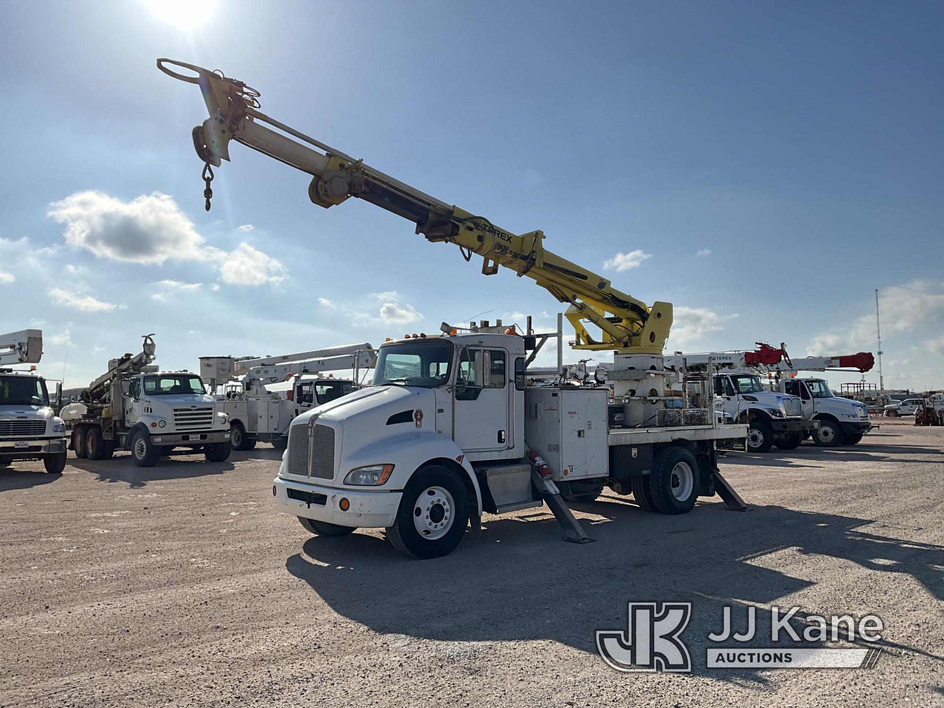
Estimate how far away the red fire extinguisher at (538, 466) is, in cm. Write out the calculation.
Opposite edges: (529, 450), (551, 478)
Actual size ≈ 46.9 cm
Apparent size = √((551 − 529)² + (478 − 450)²) = 36 px
Focal length ≈ 690 px
Distance = focal length × actual size ÷ apparent size = 690 × 46.9 ÷ 36 = 898.9 cm
